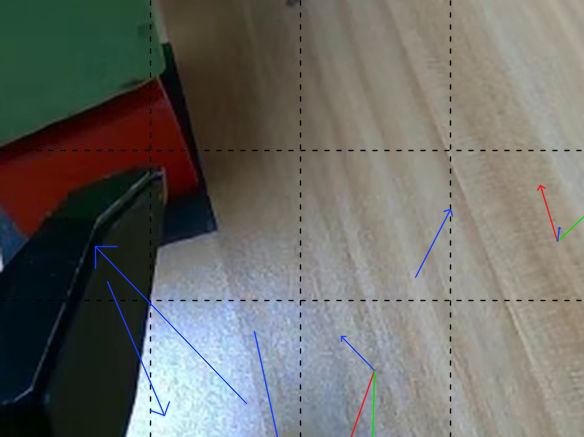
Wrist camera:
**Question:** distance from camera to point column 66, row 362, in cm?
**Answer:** 8.8 centimetres

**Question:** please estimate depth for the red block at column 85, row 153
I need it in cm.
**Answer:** 17.3 centimetres

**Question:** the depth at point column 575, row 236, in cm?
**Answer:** 19.7 centimetres

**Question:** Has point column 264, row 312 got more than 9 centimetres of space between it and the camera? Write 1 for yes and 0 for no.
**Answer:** 1

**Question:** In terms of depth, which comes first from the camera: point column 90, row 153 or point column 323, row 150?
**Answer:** Point column 90, row 153

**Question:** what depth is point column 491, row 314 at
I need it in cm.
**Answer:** 19.1 centimetres

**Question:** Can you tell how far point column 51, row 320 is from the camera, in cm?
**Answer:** 9.0 centimetres

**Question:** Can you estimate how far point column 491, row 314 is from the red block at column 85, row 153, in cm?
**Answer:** 9.3 centimetres

